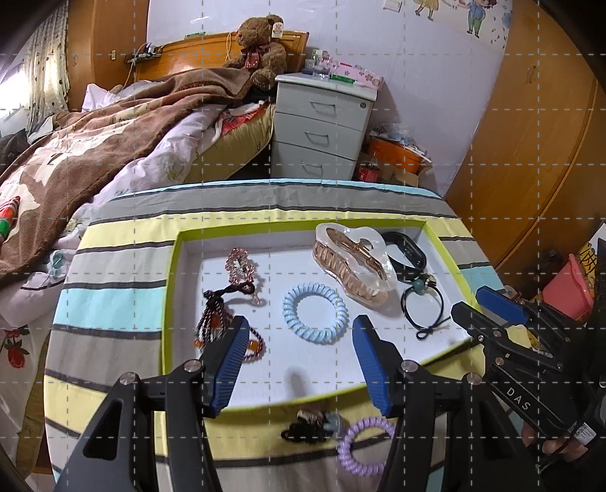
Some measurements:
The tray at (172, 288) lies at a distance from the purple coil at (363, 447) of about 19 centimetres.
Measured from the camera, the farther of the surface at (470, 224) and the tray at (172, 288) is the surface at (470, 224).
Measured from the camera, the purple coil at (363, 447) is 13 centimetres away.
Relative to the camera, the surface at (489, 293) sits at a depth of 16 centimetres.
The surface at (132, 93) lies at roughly 74 centimetres from the camera.
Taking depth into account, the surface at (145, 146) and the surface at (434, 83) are 136 centimetres apart.
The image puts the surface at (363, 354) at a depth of 9 centimetres.
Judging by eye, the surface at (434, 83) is 82 centimetres from the camera.
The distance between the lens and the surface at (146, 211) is 25 centimetres.
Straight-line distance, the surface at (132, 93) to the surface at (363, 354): 145 centimetres.
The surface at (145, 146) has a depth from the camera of 49 centimetres.
